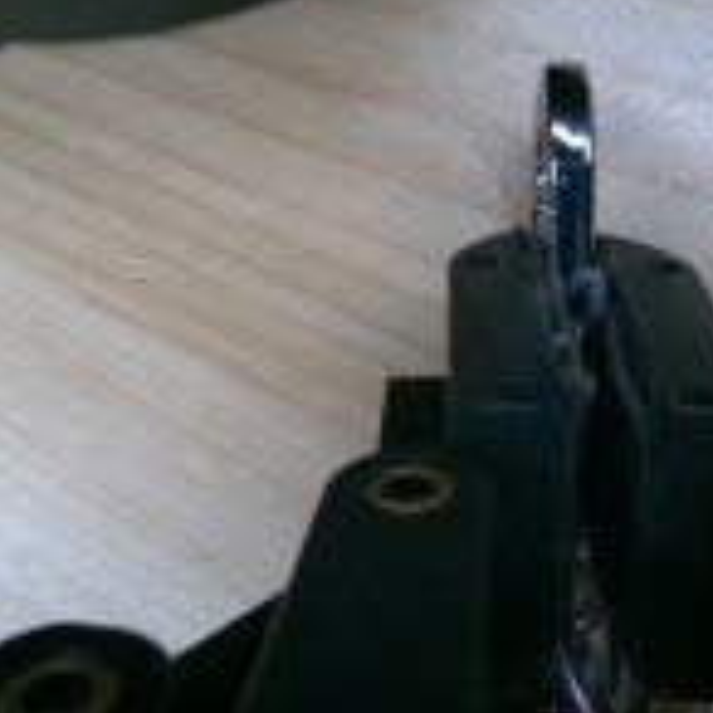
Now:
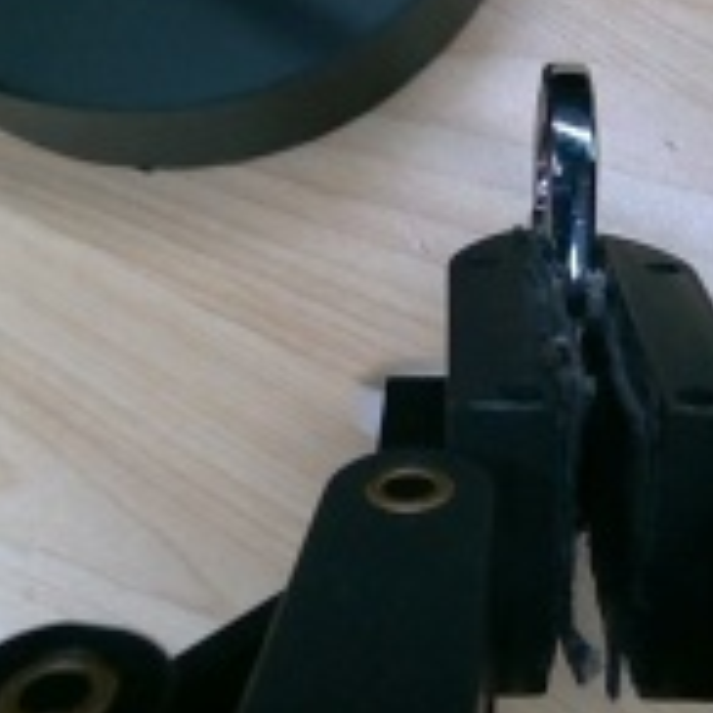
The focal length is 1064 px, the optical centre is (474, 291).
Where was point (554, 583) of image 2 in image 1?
on the gripper
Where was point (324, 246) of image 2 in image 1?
[322, 191]
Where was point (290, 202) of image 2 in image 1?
[258, 107]
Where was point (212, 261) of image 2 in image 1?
[113, 217]
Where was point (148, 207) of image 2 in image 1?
out of view
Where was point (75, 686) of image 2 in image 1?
on the gripper
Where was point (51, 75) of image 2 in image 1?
out of view
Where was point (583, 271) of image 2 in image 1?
on the gripper
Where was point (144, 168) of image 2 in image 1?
out of view
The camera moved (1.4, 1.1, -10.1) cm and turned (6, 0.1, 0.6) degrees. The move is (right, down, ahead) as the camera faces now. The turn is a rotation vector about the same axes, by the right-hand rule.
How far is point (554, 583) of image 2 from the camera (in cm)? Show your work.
Match in image 1: it moves with the camera, so can't triangulate
Depth by eye ≈ 8.3 cm
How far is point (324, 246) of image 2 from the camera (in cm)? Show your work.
Match in image 1: (322, 191)
Lens distortion: small
Corrected for the turn = (322, 191) rotated by (-6, -0.1, -0.6) degrees = (320, 304)
Parallax in y = 304 − 246 = 58 px
Pixels from centre = 304 − 291 = 13 px
Depth = (focal length × move down − pixels from centre × move ahead) / parallax = (1064 × 1.1 − 13 × (-10.1)) / 58 = (1170.4 − (-131.3)) / 58 = 1301.7 / 58 = 22.4 cm
